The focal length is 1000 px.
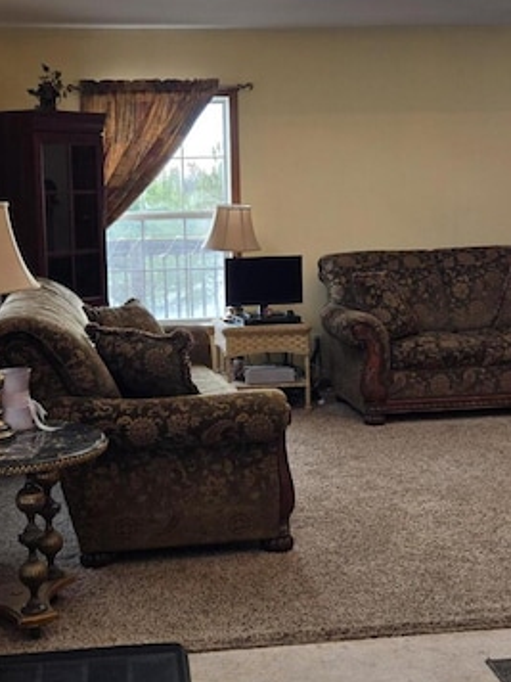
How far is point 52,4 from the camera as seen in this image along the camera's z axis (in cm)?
540

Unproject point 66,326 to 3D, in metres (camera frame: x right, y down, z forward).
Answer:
(-0.69, -0.05, 3.63)

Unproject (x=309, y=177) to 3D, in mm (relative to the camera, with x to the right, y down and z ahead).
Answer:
(359, -1104, 6711)

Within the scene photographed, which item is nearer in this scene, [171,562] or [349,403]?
[171,562]

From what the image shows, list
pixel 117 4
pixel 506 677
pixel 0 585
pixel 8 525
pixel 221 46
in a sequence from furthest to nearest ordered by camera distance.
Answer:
pixel 221 46
pixel 117 4
pixel 8 525
pixel 0 585
pixel 506 677

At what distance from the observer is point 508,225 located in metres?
6.94

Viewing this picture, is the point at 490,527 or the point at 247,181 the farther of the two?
the point at 247,181

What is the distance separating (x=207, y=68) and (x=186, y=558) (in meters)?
3.84

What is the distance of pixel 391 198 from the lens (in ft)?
22.4

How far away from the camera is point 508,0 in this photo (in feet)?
18.5

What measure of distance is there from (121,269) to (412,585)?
382 centimetres

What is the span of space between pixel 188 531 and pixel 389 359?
260 centimetres

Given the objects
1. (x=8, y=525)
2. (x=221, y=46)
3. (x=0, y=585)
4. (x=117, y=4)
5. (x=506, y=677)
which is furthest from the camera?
(x=221, y=46)

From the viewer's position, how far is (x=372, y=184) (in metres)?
6.78

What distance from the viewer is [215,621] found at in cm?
317

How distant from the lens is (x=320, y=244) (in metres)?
6.81

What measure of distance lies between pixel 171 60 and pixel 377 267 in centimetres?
191

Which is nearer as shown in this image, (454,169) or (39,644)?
(39,644)

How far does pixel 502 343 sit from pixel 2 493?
3.09 meters

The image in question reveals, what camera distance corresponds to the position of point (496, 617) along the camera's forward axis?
10.3 feet

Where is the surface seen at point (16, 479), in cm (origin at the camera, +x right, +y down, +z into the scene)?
(-119, 69, 494)

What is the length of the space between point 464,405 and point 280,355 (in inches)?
52.1

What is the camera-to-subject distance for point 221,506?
3637mm
